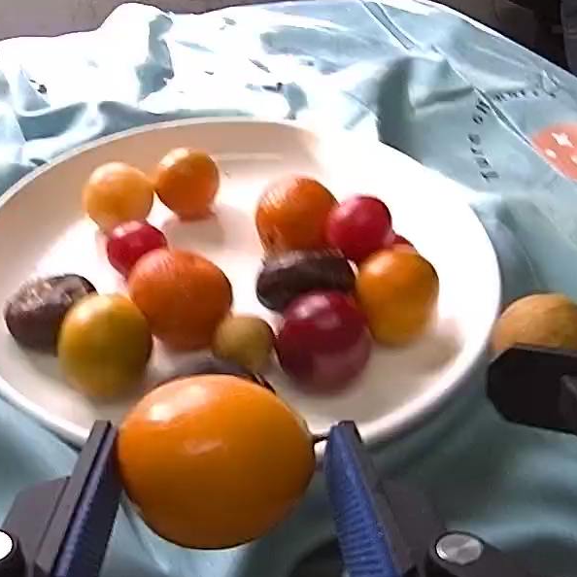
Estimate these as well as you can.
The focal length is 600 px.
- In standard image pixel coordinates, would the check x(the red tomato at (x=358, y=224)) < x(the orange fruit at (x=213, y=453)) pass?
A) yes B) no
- B
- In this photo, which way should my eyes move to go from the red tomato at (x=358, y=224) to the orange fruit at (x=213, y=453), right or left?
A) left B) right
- A
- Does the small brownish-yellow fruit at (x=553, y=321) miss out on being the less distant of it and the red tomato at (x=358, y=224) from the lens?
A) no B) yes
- A
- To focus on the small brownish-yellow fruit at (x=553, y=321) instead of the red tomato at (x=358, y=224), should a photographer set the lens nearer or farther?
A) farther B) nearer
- B
